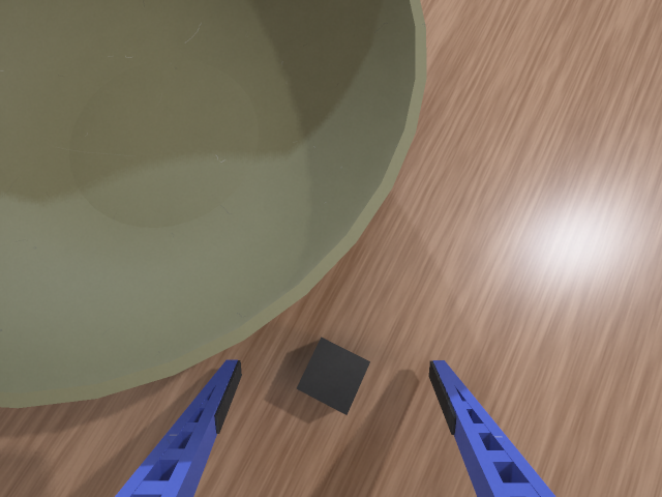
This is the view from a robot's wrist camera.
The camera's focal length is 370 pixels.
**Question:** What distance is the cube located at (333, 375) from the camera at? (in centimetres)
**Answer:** About 11.6 cm.

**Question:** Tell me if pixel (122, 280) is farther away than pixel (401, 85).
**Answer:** yes

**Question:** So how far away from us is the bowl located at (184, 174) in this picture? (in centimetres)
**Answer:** Somewhere near 14.9 cm.

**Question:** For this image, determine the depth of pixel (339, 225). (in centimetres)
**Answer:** Close to 10.5 cm.

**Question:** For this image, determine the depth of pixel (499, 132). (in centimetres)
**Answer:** About 15.7 cm from the camera.

